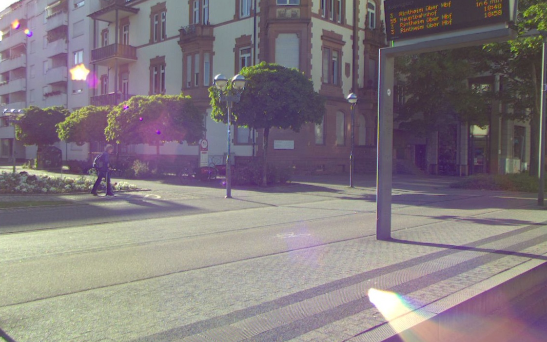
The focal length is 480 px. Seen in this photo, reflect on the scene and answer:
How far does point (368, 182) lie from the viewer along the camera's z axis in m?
23.7

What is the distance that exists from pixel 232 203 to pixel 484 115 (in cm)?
2433

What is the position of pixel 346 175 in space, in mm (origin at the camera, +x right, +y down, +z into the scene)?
(4081, 228, 28907)

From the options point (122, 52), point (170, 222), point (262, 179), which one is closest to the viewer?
point (170, 222)

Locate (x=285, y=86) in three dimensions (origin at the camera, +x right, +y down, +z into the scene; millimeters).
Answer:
(436, -3236, 19427)

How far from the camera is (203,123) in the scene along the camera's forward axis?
27.1 metres

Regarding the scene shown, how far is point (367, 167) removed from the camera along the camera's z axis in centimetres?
3333

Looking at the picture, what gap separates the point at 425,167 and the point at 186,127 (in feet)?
60.8

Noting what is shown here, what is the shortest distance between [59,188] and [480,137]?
39.1 m

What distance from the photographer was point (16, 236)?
7.64 m

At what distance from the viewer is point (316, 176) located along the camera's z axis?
26.5 meters

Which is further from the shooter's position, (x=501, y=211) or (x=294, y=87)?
(x=294, y=87)

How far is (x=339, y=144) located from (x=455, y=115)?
11102mm

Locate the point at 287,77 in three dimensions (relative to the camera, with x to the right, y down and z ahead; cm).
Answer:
(53, -377, 2050)

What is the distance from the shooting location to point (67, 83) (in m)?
46.5

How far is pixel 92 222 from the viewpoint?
982cm

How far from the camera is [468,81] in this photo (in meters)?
32.2

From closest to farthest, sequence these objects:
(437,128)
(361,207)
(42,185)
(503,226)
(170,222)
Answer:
1. (503,226)
2. (170,222)
3. (361,207)
4. (42,185)
5. (437,128)

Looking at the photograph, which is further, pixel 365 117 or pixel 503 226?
pixel 365 117

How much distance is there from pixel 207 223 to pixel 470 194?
1128 centimetres

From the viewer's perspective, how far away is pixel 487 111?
3293 cm

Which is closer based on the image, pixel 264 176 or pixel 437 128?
pixel 264 176

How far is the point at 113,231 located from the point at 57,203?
15.1 ft
